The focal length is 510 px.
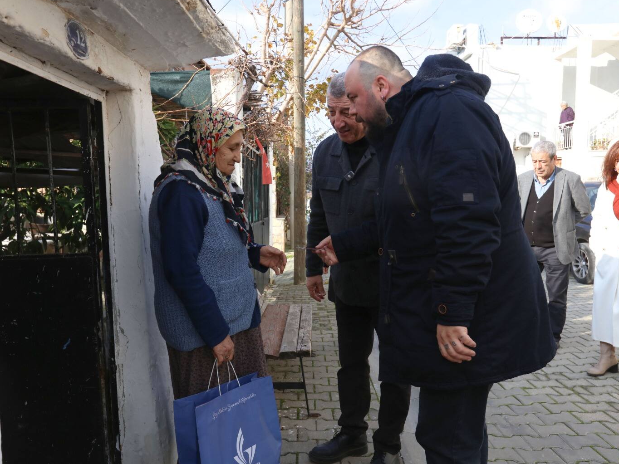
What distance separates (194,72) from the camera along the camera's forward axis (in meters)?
4.15

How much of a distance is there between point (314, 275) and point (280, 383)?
3.70 feet

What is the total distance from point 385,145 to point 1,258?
5.68 feet

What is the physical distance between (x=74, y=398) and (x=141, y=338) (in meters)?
0.39

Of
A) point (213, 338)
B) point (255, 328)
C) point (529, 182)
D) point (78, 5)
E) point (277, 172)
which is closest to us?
point (78, 5)

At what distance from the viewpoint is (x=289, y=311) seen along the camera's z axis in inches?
197

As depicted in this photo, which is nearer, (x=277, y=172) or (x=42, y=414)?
(x=42, y=414)

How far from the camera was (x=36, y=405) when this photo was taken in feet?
7.72

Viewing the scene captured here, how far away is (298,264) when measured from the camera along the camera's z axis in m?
9.13

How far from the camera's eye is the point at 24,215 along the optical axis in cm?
262

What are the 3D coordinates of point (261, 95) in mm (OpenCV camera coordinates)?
(-758, -2155, 8116)

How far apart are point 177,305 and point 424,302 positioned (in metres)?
1.10

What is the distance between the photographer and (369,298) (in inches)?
110

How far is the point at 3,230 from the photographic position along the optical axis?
2.59 metres

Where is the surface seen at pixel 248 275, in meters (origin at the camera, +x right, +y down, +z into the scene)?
(-0.30, 0.21, 2.52)

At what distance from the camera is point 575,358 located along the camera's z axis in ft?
16.1

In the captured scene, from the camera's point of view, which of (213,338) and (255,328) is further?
(255,328)

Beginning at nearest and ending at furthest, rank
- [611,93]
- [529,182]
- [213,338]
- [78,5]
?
[78,5]
[213,338]
[529,182]
[611,93]

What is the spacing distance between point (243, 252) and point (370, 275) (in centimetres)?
73

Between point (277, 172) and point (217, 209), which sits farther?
point (277, 172)

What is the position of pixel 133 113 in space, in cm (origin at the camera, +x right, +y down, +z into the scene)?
(-86, -58, 254)

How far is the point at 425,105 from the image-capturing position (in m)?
1.88

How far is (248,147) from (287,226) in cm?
979
